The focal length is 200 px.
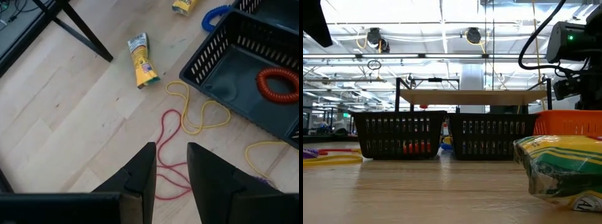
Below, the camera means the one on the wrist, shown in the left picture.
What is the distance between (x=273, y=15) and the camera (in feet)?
0.939

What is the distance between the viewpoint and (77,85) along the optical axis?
0.366m

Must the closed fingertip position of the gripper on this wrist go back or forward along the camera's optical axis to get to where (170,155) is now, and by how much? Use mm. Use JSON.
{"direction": "forward", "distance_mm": 166}

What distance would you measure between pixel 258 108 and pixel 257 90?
26 millimetres

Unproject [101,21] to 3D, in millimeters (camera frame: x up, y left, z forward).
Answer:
(177, 93, 396)

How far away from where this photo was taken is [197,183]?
0.088 metres

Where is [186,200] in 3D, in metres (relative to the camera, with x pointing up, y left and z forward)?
(-0.112, -0.047, 0.252)

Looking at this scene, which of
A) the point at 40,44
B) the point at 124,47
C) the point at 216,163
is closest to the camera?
the point at 216,163

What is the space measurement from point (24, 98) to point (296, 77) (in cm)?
45.5

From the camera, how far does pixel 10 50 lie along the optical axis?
1.414ft

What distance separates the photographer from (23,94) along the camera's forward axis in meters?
0.403

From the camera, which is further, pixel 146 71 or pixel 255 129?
pixel 146 71

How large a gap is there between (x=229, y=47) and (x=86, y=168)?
27.9 centimetres

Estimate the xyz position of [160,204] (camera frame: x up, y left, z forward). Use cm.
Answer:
(-12.0, -1.4, 26.0)

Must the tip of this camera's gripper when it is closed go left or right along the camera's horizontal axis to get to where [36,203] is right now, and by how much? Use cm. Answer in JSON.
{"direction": "left", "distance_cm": 3.1}

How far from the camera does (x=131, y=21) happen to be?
37.0 centimetres

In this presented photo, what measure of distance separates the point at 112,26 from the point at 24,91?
0.219 m

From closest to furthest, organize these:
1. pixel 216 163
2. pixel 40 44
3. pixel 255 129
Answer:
pixel 216 163 → pixel 255 129 → pixel 40 44

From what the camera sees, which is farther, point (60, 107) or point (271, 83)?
point (60, 107)

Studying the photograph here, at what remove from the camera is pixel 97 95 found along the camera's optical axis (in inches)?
13.57

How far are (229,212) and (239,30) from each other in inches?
10.37

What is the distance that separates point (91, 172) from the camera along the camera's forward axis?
12.01 inches

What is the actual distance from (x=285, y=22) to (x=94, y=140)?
0.328 meters

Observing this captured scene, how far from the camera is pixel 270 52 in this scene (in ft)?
0.841

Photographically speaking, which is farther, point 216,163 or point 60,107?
point 60,107

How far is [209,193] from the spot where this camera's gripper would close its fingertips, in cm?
3.8

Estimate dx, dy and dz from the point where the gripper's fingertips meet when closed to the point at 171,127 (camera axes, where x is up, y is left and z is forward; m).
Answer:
(-0.002, -0.020, 0.178)
